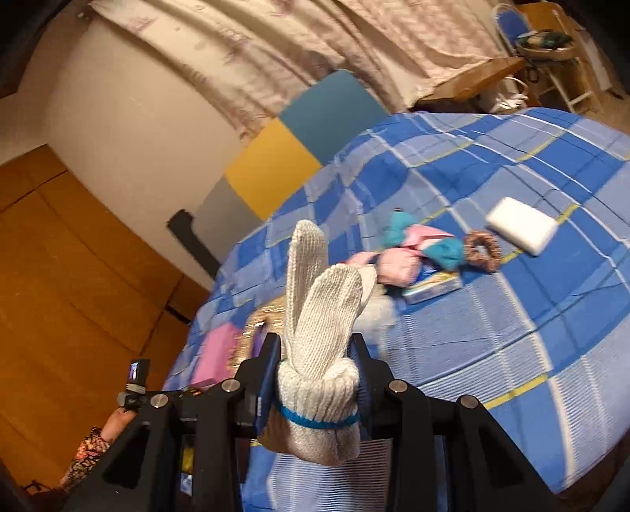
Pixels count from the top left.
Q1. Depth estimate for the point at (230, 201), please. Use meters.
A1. I'd say 1.091 meters.

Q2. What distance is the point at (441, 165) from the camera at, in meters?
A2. I'd estimate 0.401 meters.

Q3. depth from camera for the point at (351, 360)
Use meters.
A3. Looks like 0.095 meters.

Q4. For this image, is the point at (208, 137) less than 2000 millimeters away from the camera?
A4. Yes.

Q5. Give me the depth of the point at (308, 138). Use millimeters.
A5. Roughly 903 millimeters from the viewpoint.

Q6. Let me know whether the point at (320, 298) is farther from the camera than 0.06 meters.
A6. Yes.

